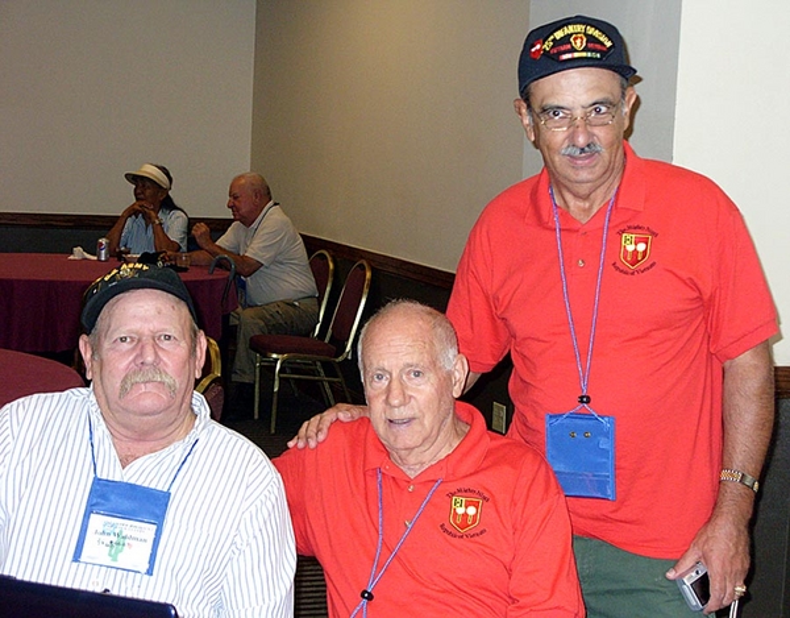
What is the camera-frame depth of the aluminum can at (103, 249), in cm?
627.0
